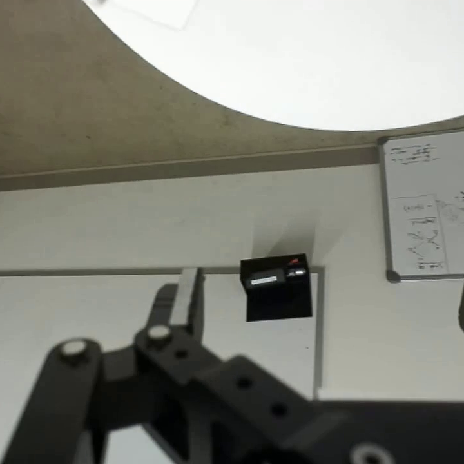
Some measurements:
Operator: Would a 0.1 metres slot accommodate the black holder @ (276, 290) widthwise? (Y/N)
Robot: N
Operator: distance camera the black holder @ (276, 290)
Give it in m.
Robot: 1.46 metres
